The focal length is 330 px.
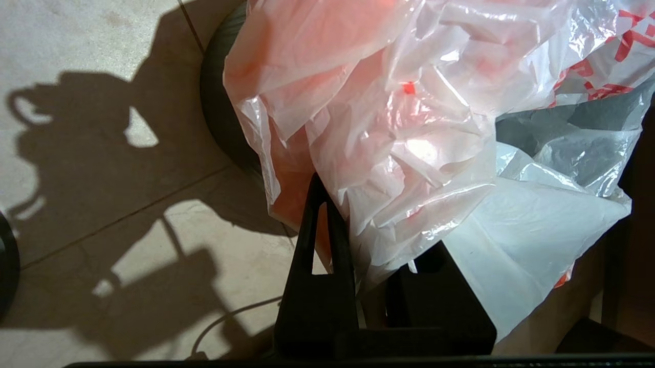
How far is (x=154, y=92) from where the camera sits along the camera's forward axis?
13.10 inches

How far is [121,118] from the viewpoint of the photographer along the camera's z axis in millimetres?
323

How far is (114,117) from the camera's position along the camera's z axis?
1.053ft

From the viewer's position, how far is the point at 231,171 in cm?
38.8

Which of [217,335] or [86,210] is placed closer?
[86,210]

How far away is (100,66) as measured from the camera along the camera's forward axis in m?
0.31

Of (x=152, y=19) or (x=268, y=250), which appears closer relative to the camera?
(x=152, y=19)

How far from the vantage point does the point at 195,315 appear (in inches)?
15.88

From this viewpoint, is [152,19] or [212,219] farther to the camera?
[212,219]

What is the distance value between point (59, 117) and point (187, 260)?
0.19m

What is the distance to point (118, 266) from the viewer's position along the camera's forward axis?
1.149 feet

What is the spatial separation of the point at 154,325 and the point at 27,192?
18.9 cm

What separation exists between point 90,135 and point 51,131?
29mm

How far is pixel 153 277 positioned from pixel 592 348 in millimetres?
1137

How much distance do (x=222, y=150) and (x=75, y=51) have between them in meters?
0.15

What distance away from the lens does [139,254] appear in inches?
14.09

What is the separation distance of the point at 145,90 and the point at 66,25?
76 mm

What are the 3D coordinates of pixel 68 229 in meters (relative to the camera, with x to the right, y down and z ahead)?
(-0.250, 0.041, 0.322)

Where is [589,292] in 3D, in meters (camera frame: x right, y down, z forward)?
(0.764, 0.305, 0.948)

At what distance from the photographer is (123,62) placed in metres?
0.32

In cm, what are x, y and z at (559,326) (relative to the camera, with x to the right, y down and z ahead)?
(64.7, 38.8, 90.7)
